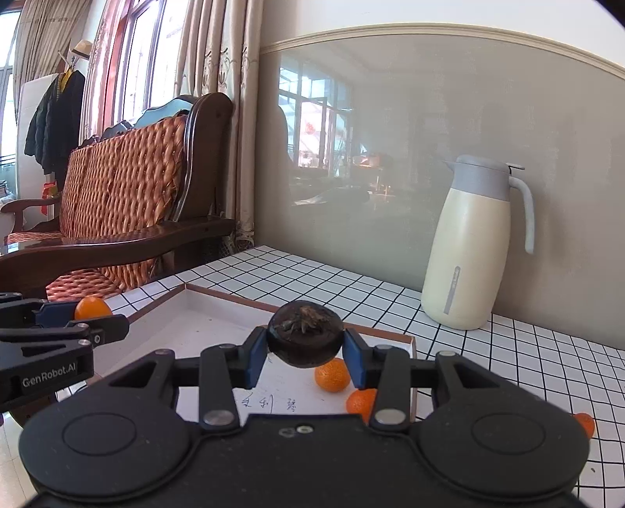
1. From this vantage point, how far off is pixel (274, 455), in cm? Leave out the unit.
4.6
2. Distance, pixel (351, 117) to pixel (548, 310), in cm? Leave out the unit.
59.1
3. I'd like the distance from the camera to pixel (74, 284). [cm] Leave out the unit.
76.4
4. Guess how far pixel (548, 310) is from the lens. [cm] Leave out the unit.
43.1
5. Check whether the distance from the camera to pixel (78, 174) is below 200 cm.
Yes.
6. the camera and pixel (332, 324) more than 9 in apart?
No.
